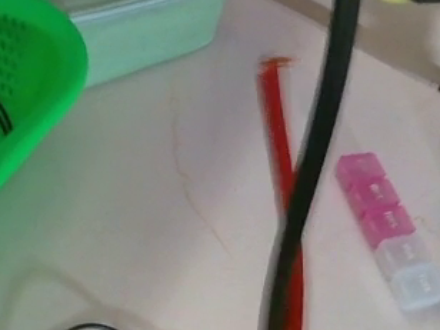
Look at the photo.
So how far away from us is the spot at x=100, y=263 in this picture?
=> 15.8 in
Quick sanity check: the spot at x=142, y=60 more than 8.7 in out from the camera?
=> yes
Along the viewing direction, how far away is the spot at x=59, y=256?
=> 15.6 in
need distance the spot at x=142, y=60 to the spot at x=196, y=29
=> 2.4 in
